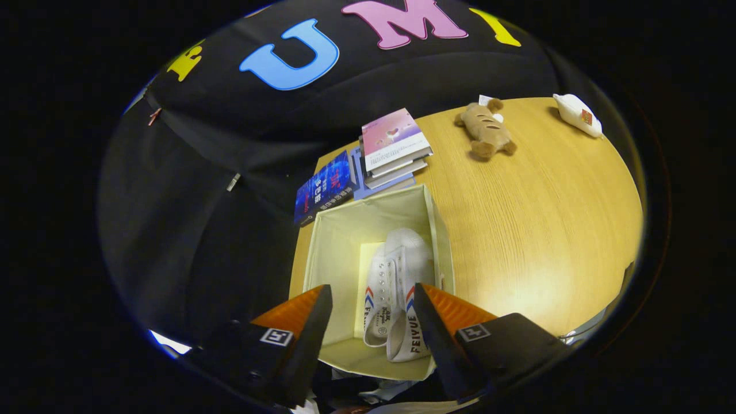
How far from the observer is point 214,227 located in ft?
2.12

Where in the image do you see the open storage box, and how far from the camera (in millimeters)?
(328, 241), 332 millimeters

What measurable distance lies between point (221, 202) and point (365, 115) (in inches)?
31.97

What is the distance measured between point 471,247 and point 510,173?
221 mm

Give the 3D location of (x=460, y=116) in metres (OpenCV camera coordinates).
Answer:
(0.264, -0.337, 0.450)

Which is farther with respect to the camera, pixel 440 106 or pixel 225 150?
pixel 225 150

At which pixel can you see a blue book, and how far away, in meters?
[325, 187], 0.572 meters

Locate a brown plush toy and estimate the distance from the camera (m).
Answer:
[486, 131], 0.351 m

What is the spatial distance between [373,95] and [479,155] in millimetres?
456

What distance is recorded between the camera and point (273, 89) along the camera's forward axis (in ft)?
1.58

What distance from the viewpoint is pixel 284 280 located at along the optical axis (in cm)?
87.9

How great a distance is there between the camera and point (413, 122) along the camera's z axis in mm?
449

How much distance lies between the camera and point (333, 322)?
287mm

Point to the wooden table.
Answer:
[546,230]

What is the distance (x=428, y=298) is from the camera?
12.0 centimetres

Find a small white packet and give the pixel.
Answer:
(578, 115)

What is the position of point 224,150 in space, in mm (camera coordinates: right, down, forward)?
(-745, -364, 674)

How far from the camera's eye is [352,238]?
408mm

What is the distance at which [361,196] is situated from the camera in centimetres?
49.0

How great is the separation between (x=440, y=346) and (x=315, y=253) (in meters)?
0.26

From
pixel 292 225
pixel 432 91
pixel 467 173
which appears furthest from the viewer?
pixel 292 225

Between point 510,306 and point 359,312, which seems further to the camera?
point 359,312
